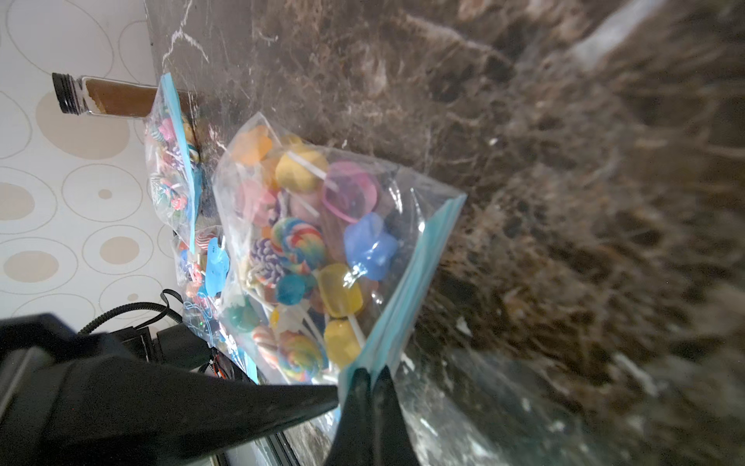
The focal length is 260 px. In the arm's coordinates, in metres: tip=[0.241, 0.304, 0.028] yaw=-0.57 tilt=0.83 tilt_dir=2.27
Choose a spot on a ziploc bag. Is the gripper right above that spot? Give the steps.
Ziploc bag: pixel (172, 154)
Where the gripper would land: (403, 356)
Gap right in the image ≈ -0.297 m
Gap up in the image ≈ 0.079 m
Image right, in the arm's axes = (cos(yaw), sin(yaw)) = (cos(-0.57), sin(-0.57)) = (0.842, -0.540)
Image up, in the arm's axes = (-sin(yaw), cos(yaw)) = (0.540, 0.842)
Move = gap right × image right + gap up × image up = -0.297 × (0.842, -0.540) + 0.079 × (0.540, 0.842) = (-0.207, 0.227) m
New position = tip + move = (0.241, 0.304) + (-0.207, 0.227) = (0.034, 0.531) m
Distance to move = √((-0.207)² + 0.227²) = 0.307 m
Lined up (within 0.02 m)? 0.307 ≥ 0.02, so no
